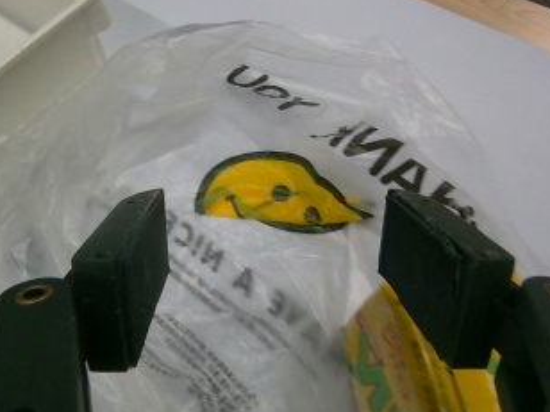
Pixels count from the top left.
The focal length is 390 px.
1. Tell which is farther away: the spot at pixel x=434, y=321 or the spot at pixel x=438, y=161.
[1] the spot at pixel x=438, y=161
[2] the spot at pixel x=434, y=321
[1] the spot at pixel x=438, y=161
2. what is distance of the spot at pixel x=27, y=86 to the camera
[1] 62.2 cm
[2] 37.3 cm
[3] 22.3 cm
[3] 22.3 cm
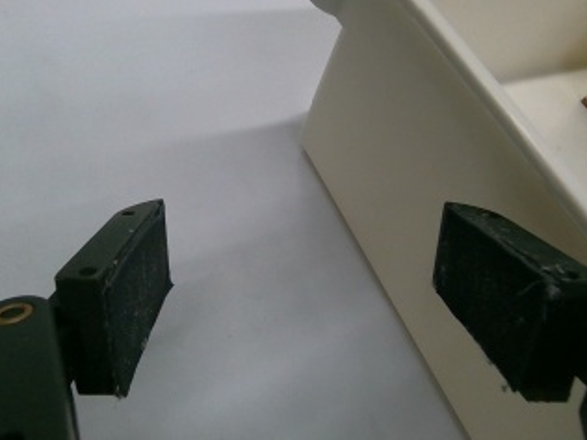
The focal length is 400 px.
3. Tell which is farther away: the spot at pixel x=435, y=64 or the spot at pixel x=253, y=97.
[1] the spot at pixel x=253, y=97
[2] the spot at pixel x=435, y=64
[1] the spot at pixel x=253, y=97
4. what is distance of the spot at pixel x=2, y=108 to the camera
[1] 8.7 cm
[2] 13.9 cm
[2] 13.9 cm
